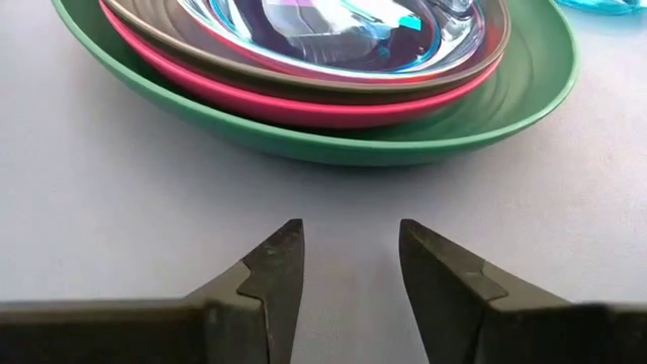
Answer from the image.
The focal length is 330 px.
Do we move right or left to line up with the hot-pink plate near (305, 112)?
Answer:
Left
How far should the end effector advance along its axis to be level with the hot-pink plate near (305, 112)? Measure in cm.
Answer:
1.4 cm
